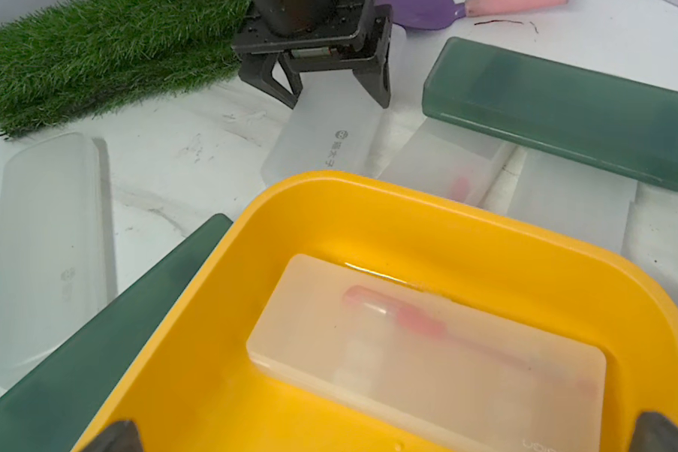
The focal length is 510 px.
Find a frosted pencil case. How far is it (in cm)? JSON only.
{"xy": [427, 375], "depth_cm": 27.6}
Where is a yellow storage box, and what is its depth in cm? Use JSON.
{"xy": [408, 201], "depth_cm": 30.1}
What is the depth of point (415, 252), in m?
0.32
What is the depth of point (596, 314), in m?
0.28
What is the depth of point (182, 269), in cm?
34.2
